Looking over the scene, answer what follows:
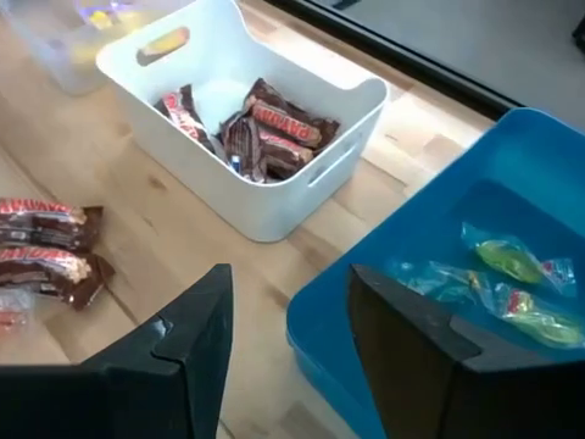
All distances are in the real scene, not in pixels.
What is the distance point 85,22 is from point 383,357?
52.0cm

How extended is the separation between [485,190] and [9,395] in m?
0.36

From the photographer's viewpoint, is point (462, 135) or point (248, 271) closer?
point (248, 271)

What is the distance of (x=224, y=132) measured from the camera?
328mm

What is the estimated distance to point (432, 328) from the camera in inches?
2.85

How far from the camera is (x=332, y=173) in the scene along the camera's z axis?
0.29 metres

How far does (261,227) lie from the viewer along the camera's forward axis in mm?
280

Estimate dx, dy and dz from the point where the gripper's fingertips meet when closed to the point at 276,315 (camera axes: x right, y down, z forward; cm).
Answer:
(-1.4, 4.7, 16.1)

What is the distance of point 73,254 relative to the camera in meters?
0.27

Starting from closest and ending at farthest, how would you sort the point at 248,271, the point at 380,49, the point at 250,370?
the point at 250,370, the point at 248,271, the point at 380,49

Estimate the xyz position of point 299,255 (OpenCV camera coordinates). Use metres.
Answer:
(0.004, 0.027, 0.297)

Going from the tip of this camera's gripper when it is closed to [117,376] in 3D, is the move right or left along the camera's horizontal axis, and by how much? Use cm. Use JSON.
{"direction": "left", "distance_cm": 1.8}

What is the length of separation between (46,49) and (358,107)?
0.28m

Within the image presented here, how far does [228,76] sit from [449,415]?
387mm

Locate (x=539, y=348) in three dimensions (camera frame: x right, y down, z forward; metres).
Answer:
(0.159, 0.083, 0.268)

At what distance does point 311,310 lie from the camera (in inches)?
9.38

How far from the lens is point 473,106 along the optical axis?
400 mm

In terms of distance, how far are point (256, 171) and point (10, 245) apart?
0.19 meters

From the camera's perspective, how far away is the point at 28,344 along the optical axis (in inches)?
9.68

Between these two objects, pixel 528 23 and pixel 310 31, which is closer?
pixel 310 31

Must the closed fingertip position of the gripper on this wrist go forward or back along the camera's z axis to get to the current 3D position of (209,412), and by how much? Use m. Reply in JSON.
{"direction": "back", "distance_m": 0.035}

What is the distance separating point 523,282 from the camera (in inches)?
11.30

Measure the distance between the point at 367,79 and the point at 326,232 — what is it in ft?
0.39

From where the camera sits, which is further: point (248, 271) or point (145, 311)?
point (248, 271)

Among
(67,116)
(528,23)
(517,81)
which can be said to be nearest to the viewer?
(67,116)

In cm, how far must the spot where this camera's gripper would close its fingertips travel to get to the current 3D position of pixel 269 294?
17.4

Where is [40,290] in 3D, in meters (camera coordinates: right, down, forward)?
(-0.173, 0.049, 0.259)
